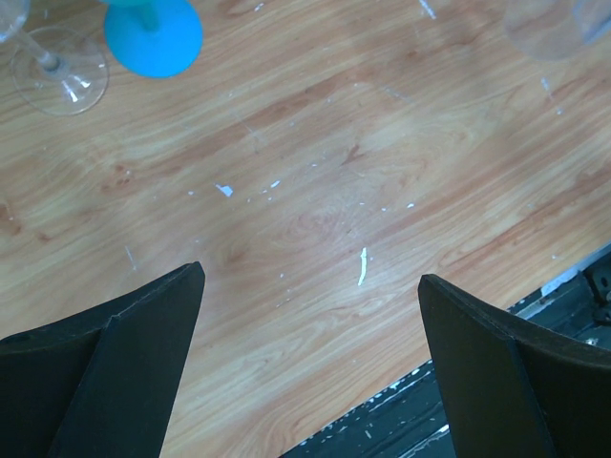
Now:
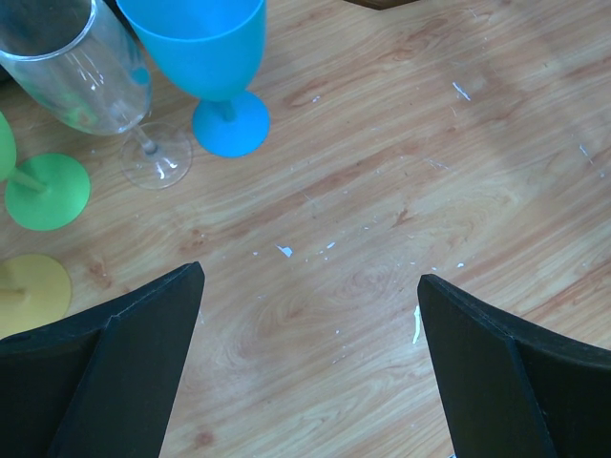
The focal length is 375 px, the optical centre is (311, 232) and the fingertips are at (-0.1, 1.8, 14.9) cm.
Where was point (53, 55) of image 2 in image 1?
out of view
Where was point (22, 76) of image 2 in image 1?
out of view
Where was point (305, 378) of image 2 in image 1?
[249, 322]
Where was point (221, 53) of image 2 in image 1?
out of view
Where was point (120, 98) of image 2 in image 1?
out of view
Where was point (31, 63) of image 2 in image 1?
out of view
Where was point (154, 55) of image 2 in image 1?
out of view
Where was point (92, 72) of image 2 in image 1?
out of view
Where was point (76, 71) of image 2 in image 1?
out of view
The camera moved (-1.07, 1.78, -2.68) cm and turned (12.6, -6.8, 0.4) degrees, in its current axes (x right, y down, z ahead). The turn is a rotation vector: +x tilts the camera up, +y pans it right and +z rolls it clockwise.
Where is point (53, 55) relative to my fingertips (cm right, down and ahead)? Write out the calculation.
Same point in image 1: out of view, so can't triangulate
Estimated depth ≈ 18.0 cm
Right of the camera ≈ -12.6 cm
Down from the camera ≈ -8.6 cm
Offset = (right, down, depth) − fingertips = (-12.6, -8.6, 18.0) − (-0.1, 1.8, 14.9) = (-12.5, -10.4, 3.1) cm
Would the fingertips close on that exact spot? no
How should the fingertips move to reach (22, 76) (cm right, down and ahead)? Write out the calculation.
Same point in image 1: out of view, so can't triangulate
Estimated depth ≈ 19.0 cm
Right of the camera ≈ -14.9 cm
Down from the camera ≈ -8.0 cm
Offset = (right, down, depth) − fingertips = (-14.9, -8.0, 19.0) − (-0.1, 1.8, 14.9) = (-14.8, -9.8, 4.1) cm
Would the fingertips close on that exact spot? no
